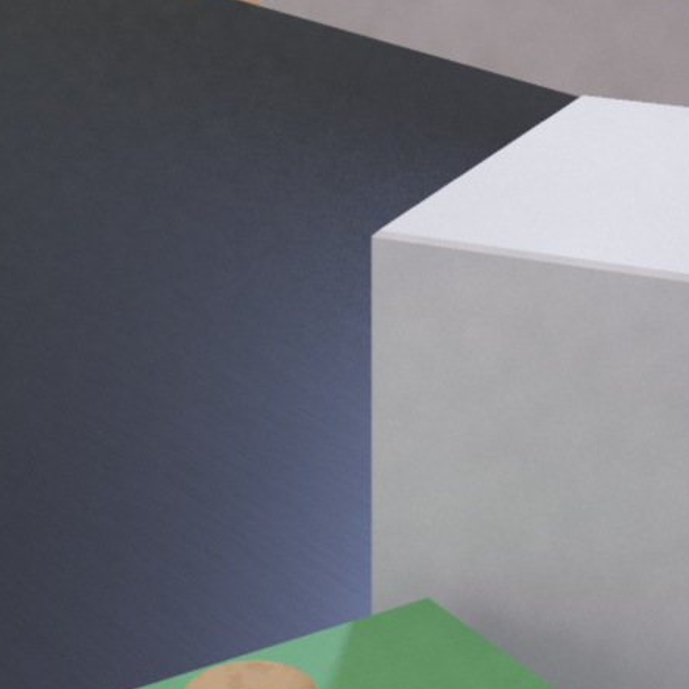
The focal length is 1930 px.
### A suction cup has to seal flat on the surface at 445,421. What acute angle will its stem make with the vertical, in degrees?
90

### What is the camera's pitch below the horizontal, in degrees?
21

